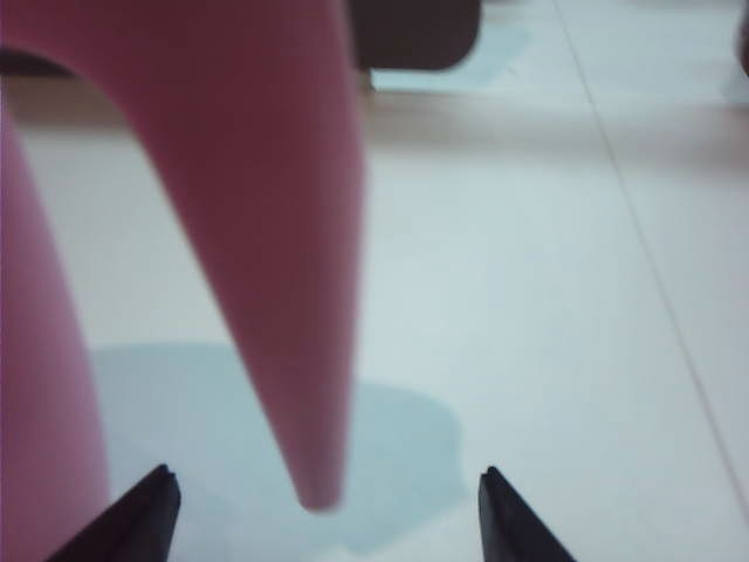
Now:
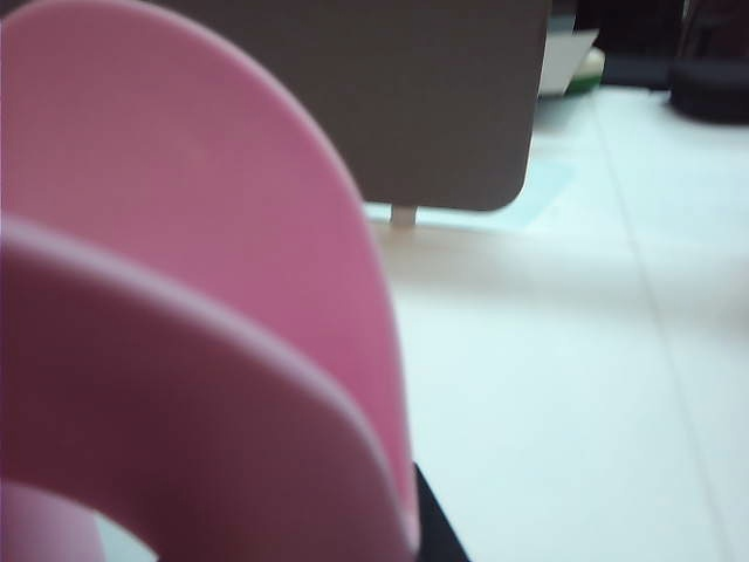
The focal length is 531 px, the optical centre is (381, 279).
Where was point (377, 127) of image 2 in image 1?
out of view
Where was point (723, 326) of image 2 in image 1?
[676, 162]
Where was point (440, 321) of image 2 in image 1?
[407, 174]
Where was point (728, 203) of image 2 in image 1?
[679, 58]
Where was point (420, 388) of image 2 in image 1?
[393, 232]
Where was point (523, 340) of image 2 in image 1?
[489, 185]
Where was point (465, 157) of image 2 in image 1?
[423, 3]
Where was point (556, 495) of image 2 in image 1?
[527, 307]
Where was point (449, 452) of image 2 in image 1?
[426, 281]
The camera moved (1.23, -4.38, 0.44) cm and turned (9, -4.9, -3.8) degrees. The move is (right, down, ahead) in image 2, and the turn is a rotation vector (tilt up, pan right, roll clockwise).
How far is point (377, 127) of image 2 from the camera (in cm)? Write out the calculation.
Match in image 1: out of view, so can't triangulate
Depth: about 43.2 cm
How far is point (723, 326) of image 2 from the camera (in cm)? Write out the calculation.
Match in image 1: (676, 162)
Lens distortion: small
Corrected for the turn = (676, 162) rotated by (-9, 4.9, 3.8) degrees = (737, 265)
Parallax in y = 265 - 326 = -61 px
Pixels from centre = 265 - 279 = -14 px
Depth = (focal length * move down - pixels from centre * move ahead) / parallax = (531 * (-4.38) - (-14) * 0.44) / (-61) = (-2325.78 - (-6.16)) / (-61) = -2319.62 / (-61) = 38.0 cm
